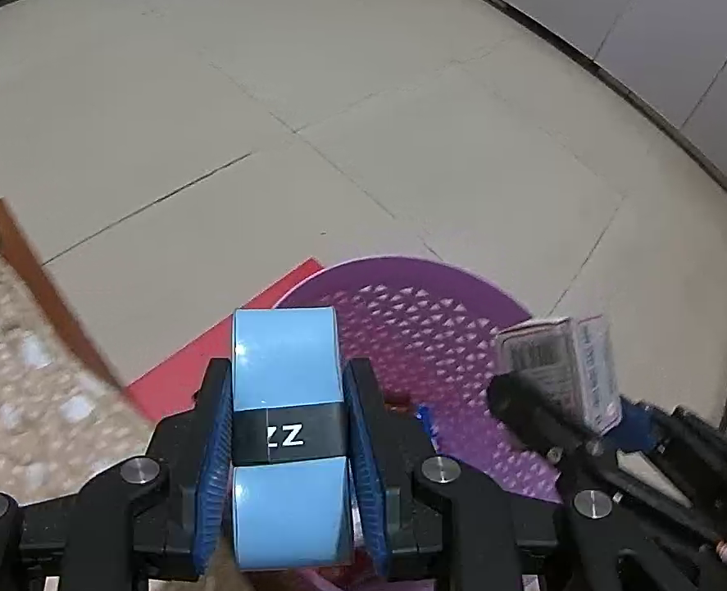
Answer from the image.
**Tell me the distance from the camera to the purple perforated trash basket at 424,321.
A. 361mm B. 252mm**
A. 361mm

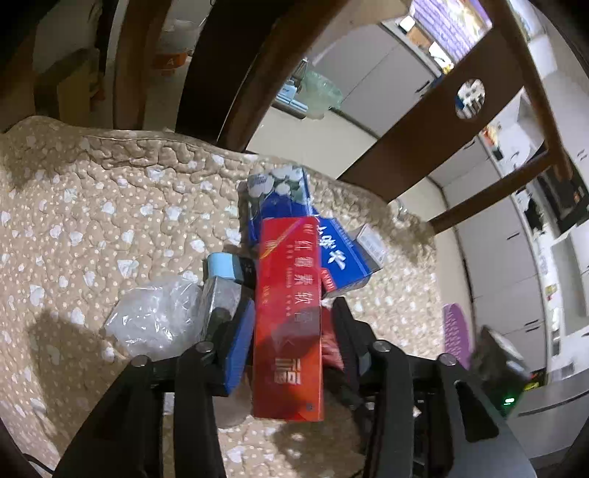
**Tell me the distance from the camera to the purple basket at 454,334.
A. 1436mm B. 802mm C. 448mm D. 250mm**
C. 448mm

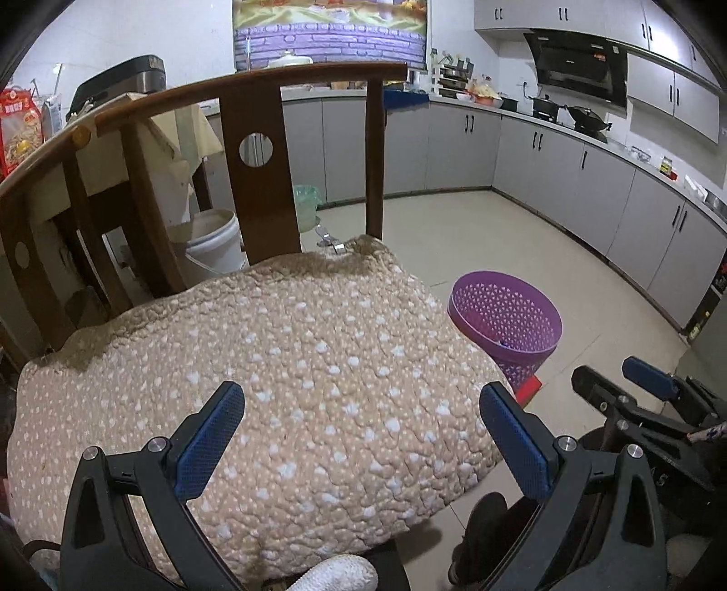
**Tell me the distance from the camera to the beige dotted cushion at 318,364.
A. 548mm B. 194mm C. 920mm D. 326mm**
D. 326mm

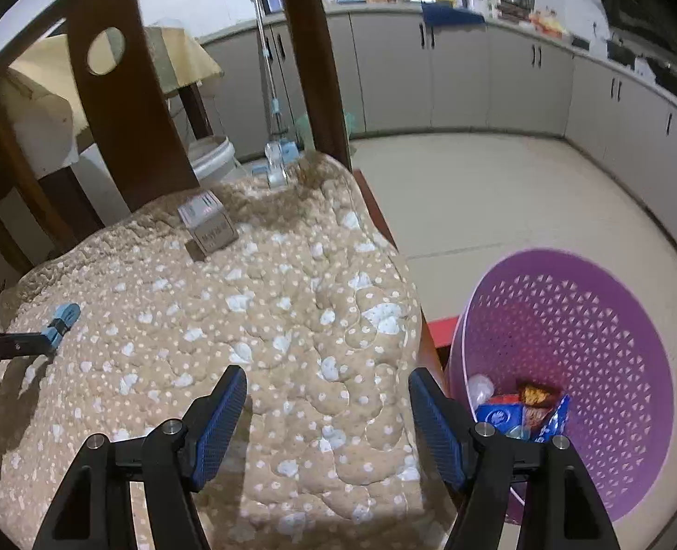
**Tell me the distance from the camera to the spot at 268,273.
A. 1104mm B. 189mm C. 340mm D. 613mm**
B. 189mm

